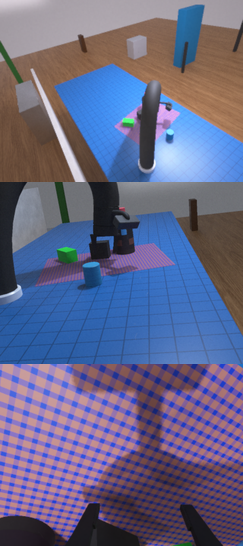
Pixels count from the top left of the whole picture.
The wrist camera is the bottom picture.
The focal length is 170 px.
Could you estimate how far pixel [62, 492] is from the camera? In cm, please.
14.5 centimetres or so.
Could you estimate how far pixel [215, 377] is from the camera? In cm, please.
11.8 centimetres or so.
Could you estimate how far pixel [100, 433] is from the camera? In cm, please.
12.4 centimetres or so.
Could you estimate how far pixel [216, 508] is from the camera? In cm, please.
18.7 centimetres or so.
